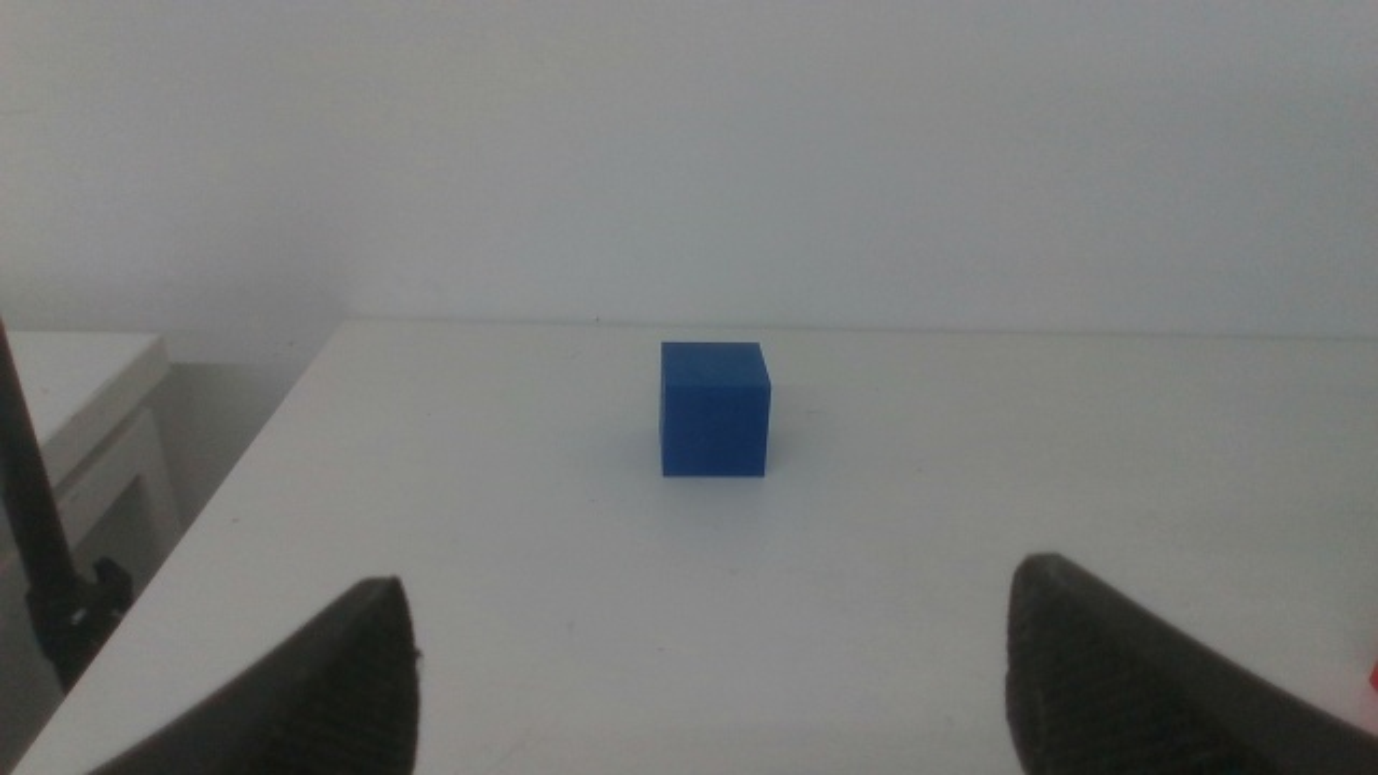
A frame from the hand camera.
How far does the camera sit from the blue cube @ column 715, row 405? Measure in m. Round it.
0.47 m
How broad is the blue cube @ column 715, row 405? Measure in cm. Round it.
5 cm
